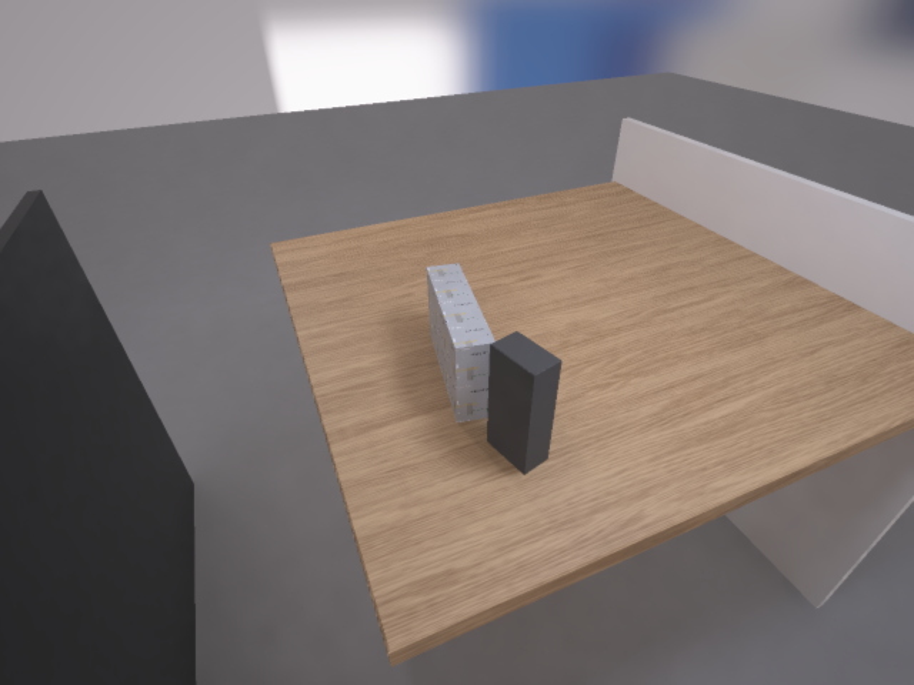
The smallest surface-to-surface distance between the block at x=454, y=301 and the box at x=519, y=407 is 26 millimetres.
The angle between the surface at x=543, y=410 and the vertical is 0°.
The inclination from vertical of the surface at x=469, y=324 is 90°.
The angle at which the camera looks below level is 37°.
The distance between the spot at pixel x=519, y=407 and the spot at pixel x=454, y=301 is 173 millimetres.
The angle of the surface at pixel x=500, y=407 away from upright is 0°.
